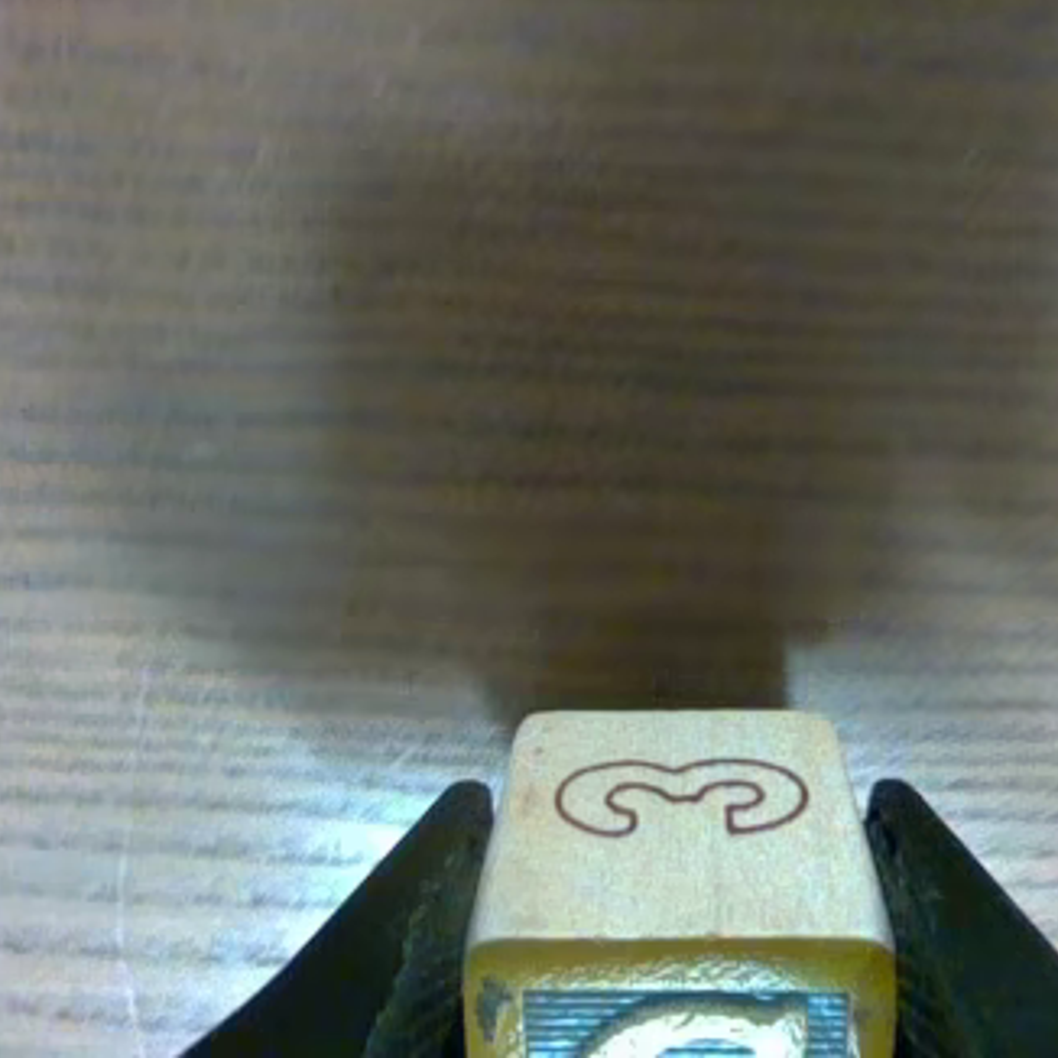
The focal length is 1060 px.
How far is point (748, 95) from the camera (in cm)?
10.5
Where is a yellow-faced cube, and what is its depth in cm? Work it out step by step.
Pixel: (676, 916)
Edges: (481, 884), (877, 884)
Size in pixels = 877 - 481 = 396 px
Real size ≈ 2.9 cm
Depth = focal length × real size / size in pixels = 1060 × 2.9 / 396 = 7.8 cm
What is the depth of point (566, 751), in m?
0.09
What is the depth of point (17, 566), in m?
0.11
